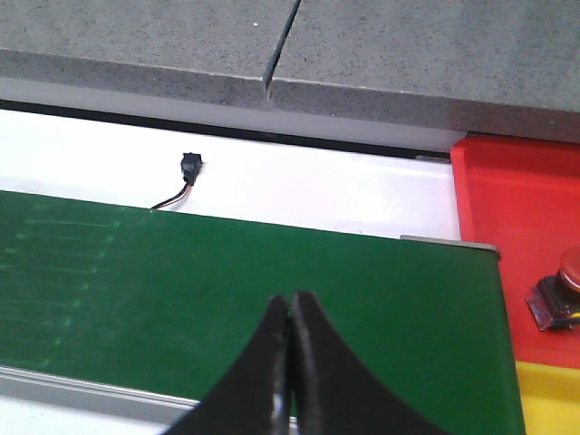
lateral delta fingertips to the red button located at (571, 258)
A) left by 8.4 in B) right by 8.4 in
B) right by 8.4 in
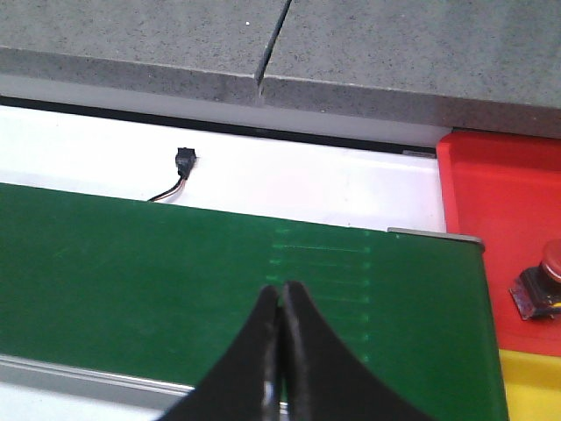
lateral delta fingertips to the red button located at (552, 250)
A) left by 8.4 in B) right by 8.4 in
B) right by 8.4 in
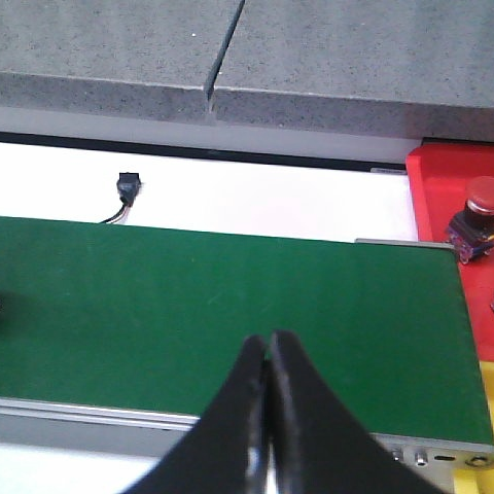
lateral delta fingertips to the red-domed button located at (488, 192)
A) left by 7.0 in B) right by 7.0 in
B) right by 7.0 in
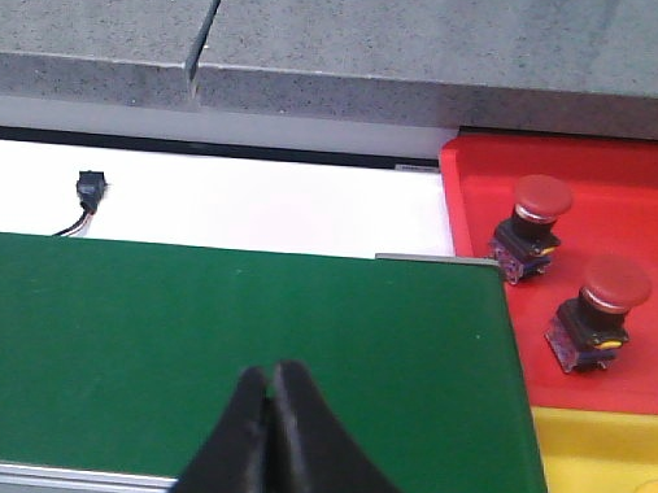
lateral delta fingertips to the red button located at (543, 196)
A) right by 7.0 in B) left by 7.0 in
A) right by 7.0 in
